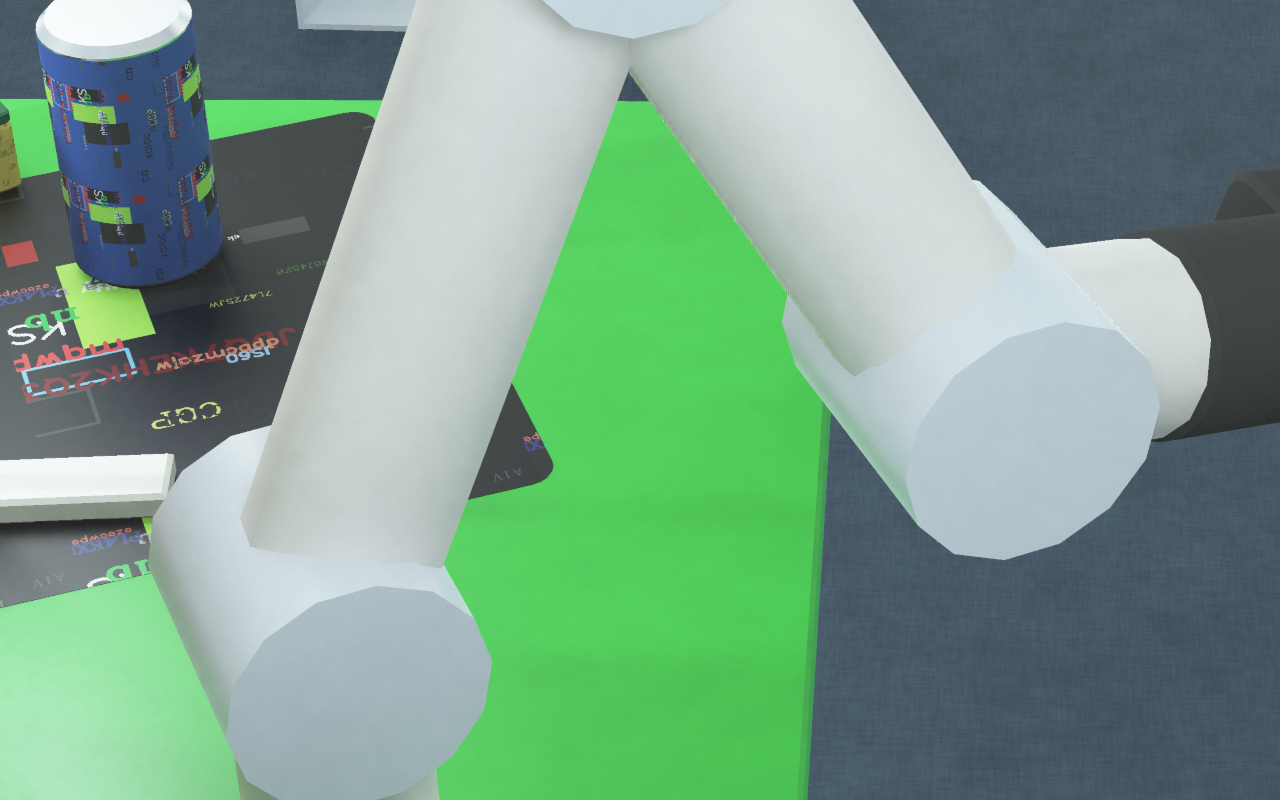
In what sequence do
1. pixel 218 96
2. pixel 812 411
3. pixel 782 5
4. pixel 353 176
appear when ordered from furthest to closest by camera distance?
pixel 218 96 → pixel 353 176 → pixel 812 411 → pixel 782 5

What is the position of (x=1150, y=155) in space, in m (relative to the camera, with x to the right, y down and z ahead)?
(0.473, -0.227, 3.164)

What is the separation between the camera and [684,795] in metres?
1.213

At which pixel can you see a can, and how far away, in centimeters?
[131,138], 144.3 centimeters

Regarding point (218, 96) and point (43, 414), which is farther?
point (218, 96)

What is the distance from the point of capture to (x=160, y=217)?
1.469m

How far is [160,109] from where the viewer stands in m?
1.441

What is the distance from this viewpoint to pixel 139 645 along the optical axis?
4.245ft

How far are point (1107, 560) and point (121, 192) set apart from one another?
4.516 ft

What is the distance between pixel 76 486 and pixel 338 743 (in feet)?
1.195

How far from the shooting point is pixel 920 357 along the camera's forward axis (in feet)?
3.254

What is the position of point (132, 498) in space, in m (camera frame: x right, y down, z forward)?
(-0.201, 0.039, 1.351)

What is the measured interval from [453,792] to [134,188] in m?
0.363

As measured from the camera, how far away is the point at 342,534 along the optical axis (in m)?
1.004

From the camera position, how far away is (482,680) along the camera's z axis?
1033 millimetres

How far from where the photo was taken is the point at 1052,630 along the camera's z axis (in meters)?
2.617

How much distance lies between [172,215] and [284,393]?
47.4 centimetres

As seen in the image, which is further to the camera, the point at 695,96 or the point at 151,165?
the point at 151,165
